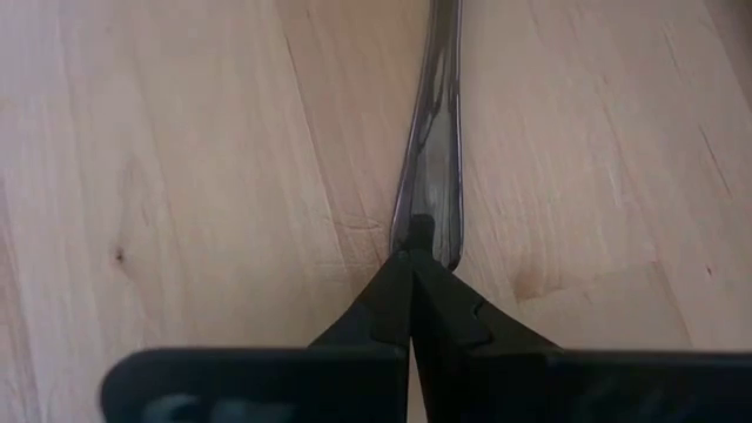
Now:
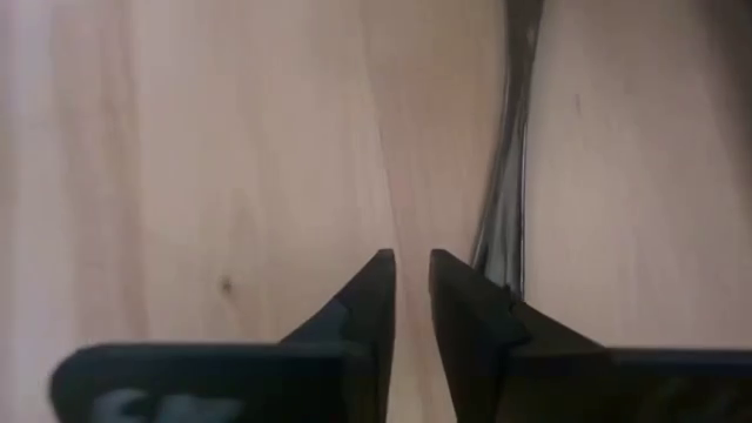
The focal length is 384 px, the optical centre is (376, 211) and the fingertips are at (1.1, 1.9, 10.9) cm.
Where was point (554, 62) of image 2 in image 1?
out of view
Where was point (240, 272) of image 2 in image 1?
[134, 240]
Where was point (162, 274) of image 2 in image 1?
[41, 251]
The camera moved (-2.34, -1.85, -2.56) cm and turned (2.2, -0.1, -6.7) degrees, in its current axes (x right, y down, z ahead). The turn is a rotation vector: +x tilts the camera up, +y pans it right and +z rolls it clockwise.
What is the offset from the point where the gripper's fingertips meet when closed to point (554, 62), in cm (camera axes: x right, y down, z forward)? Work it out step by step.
Same point in image 1: out of view, so can't triangulate
Depth ≈ 15.9 cm
Right of the camera = (x - centre x) * depth / focal length = (554 - 376) * 15.9 / 384 = 7.4 cm
Down from the camera = (y - centre y) * depth / focal length = (62 - 211) * 15.9 / 384 = -6.2 cm
From the fingertips = (right, down, depth) - fingertips = (7.4, -6.2, 15.9) - (1.1, 1.9, 10.9) = (6.3, -8.1, 5.0) cm
If I closed now, would that point be between the fingertips? no
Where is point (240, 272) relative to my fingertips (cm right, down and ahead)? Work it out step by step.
Same point in image 1: (134, 240)
Lens distortion: small
With the camera's turn undone = (134, 240) rotated by (-2.2, 0.1, 6.7) degrees = (132, 226)
Parallax in x = 132 - 240 = -108 px
Pixels from centre = 132 - 376 = -244 px
Depth = (focal length * move right - pixels from centre * move ahead) / parallax = (384 * (-2.34) - (-244) * (-2.56)) / (-108) = (-898.56 - 624.64) / (-108) = -1523.2 / (-108) = 14.1 cm
Right of the camera = (x - centre x) * depth / focal length = (240 - 376) * 14.1 / 384 = -5.0 cm
Down from the camera = (y - centre y) * depth / focal length = (272 - 211) * 14.1 / 384 = 2.2 cm
From the fingertips = (right, down, depth) - fingertips = (-5.0, 2.2, 14.1) - (1.1, 1.9, 10.9) = (-6.1, 0.3, 3.2) cm
If I closed now, would that point be between the fingertips? no
